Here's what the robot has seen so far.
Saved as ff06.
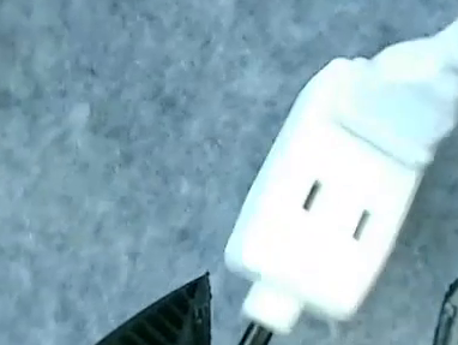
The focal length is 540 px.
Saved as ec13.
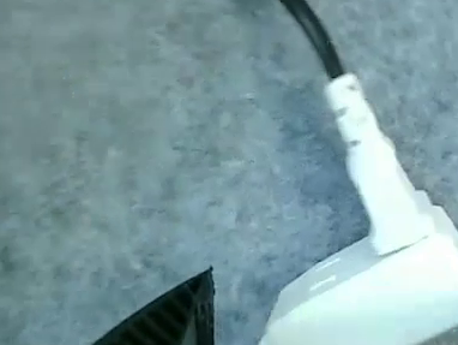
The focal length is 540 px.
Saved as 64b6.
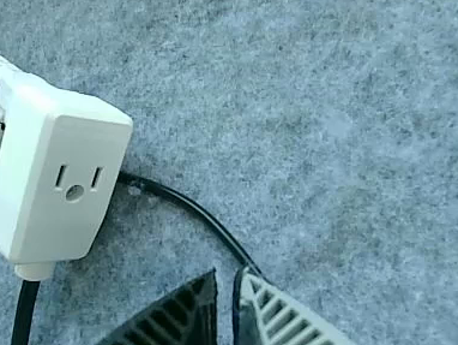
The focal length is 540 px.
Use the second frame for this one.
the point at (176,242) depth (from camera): 0.154 m
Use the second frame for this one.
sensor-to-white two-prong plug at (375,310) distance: 0.112 m
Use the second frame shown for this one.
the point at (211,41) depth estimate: 0.142 m
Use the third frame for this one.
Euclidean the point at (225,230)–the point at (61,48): 0.095 m
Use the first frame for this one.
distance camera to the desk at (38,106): 0.130 m
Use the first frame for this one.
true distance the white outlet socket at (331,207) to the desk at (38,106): 0.072 m
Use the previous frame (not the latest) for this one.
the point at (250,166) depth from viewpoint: 0.146 m
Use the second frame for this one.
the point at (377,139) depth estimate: 0.116 m
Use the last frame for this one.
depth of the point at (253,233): 0.151 m
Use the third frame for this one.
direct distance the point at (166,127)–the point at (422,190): 0.080 m
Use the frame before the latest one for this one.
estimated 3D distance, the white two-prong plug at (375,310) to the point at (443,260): 0.017 m
